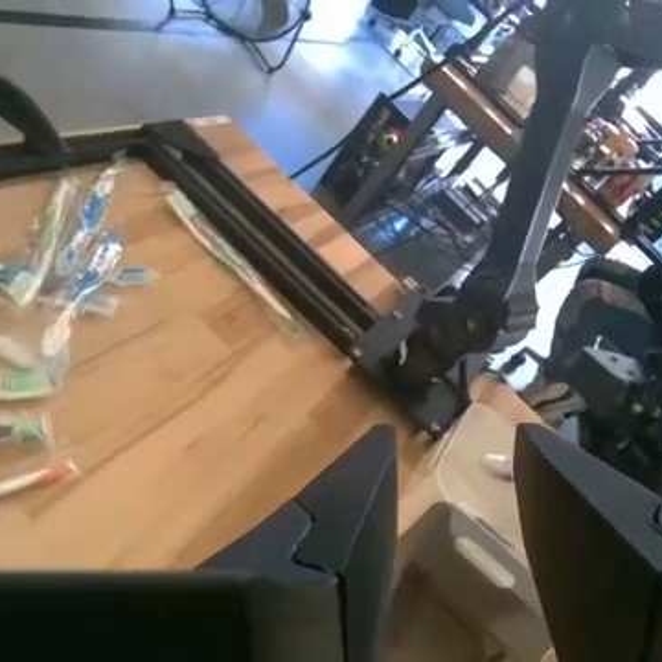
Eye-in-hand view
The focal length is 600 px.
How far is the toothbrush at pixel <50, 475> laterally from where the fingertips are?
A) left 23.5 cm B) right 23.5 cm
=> A
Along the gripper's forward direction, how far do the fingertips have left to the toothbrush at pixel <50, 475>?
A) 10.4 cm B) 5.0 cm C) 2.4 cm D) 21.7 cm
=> D
